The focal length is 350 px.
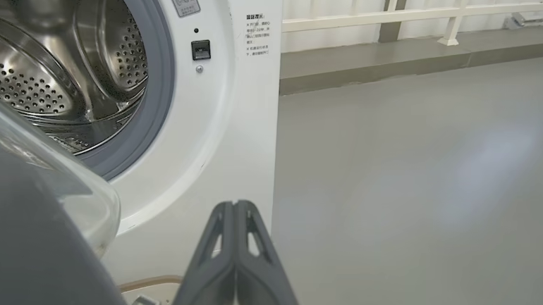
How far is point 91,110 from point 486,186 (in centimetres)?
96.0

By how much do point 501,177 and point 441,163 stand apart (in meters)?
0.149

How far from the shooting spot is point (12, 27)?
1.797ft

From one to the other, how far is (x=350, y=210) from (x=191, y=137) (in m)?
0.509

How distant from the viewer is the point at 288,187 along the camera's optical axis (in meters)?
0.887

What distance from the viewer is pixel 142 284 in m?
0.496

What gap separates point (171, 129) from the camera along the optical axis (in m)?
0.420

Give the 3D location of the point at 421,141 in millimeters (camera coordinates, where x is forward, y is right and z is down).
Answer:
(1093, 454, -33)

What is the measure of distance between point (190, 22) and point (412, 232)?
0.658 meters

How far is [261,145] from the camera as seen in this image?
469 millimetres

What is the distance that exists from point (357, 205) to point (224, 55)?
22.66 inches

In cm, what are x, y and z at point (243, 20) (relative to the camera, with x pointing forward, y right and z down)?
(36.4, -2.9, -13.8)

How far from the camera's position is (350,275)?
26.93 inches

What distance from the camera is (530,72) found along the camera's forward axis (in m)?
1.580

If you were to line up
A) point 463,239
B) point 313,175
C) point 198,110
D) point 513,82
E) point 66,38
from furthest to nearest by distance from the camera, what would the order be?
point 513,82 → point 313,175 → point 463,239 → point 66,38 → point 198,110

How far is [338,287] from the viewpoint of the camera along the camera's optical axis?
66.1 cm

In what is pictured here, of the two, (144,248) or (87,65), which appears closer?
(144,248)

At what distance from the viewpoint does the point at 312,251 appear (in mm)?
726

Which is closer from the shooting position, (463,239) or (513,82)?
(463,239)

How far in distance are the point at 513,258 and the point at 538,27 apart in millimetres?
1744

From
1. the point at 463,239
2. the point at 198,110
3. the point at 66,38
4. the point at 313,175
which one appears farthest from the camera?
the point at 313,175

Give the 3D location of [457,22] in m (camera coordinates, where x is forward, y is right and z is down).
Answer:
(1.613, 0.835, -0.583)

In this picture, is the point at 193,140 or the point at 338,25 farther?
the point at 338,25
